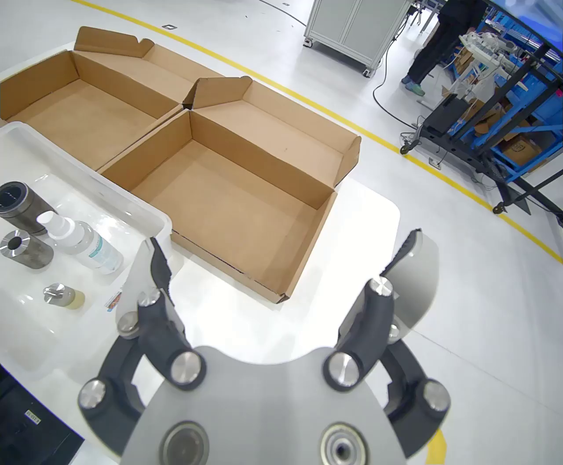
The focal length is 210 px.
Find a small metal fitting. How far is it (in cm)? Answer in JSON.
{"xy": [63, 296], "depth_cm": 23.8}
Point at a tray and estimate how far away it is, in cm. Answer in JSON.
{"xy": [145, 212], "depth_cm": 26.1}
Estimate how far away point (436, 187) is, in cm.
152.2
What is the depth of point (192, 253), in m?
0.334
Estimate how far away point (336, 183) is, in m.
0.370
